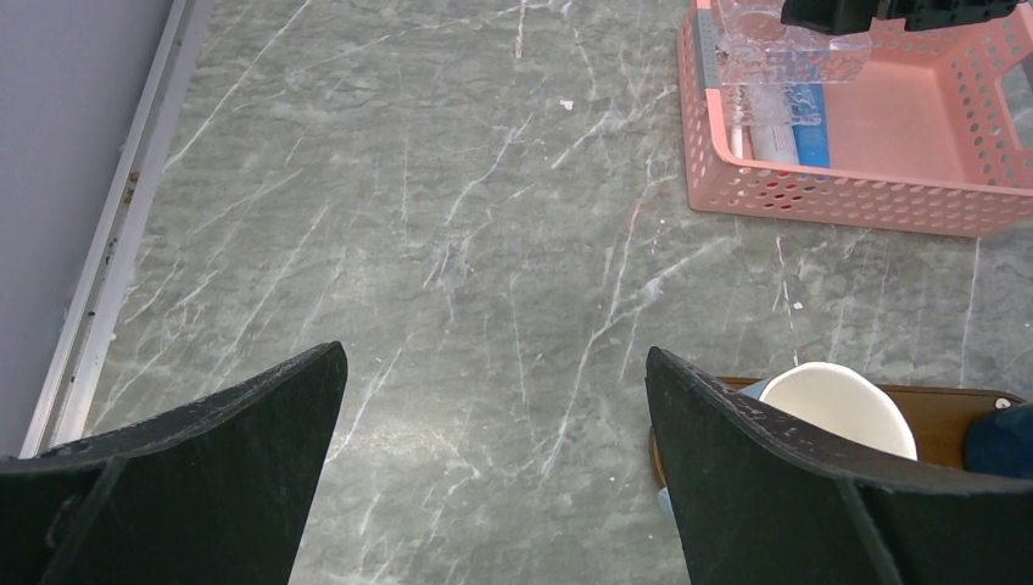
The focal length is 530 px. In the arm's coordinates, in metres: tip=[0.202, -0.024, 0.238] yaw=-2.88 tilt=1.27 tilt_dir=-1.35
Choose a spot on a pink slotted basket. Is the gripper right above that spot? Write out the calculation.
Pink slotted basket: at (909, 195)
Where the gripper would land: (466, 444)
Error right in the image ≈ 0.325 m
Error up in the image ≈ 0.182 m
Image right, in the arm's axes = (cos(yaw), sin(yaw)) = (cos(-2.88), sin(-2.88)) = (-0.966, -0.259)
Image up, in the arm's axes = (-sin(yaw), cos(yaw)) = (0.259, -0.966)
Move = error right · image right + error up · image up = 0.325 · (-0.966, -0.259) + 0.182 · (0.259, -0.966) = (-0.267, -0.260) m
Goal = tip + move = (0.202, -0.024) + (-0.267, -0.260) = (-0.065, -0.284) m
Length of the move = √((-0.267)² + (-0.260)²) = 0.373 m
Lined up (within 0.02 m)? 0.373 ≥ 0.02, so no
